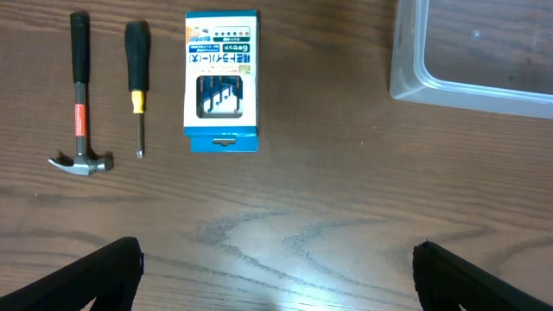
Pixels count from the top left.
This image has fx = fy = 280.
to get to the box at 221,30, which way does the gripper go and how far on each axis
Left by 5.9 cm; up by 6.1 cm; forward by 24.9 cm.
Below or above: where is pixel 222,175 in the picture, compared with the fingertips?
Above.
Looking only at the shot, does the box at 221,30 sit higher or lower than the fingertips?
Higher.
